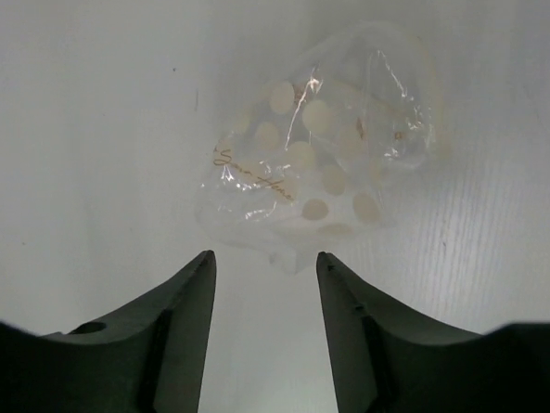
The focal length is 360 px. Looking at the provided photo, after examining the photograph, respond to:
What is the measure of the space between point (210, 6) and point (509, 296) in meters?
0.30

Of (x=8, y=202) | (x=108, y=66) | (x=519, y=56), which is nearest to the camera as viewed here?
(x=519, y=56)

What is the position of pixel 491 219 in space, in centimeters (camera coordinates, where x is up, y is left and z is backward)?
(-0.9, -14.6, -24.2)

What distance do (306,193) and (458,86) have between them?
0.12 metres

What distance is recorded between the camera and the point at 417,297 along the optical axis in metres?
0.27

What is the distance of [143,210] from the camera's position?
1.112ft

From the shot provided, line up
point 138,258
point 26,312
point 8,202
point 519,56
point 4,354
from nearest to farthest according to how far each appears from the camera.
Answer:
point 4,354, point 519,56, point 138,258, point 8,202, point 26,312

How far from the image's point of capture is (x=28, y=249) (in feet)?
1.34

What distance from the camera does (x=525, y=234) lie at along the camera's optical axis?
23.7cm

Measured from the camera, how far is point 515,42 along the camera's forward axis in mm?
217

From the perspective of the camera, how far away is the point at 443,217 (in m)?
0.25

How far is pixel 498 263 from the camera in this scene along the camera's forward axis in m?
0.25

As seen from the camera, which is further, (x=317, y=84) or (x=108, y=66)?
(x=108, y=66)

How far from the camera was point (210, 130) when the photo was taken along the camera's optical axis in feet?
0.98

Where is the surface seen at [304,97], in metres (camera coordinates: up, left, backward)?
(0.079, -0.022, -0.265)

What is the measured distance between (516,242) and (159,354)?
25.1 cm

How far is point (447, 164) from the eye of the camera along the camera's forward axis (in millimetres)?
244

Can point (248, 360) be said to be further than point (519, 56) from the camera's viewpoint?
Yes

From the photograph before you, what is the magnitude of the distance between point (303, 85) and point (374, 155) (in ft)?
0.23

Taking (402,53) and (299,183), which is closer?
(402,53)

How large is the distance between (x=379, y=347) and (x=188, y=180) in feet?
0.89

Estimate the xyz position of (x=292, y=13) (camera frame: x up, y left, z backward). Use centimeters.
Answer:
(13.6, -1.2, -25.6)

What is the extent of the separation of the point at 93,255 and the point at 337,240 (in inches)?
10.14
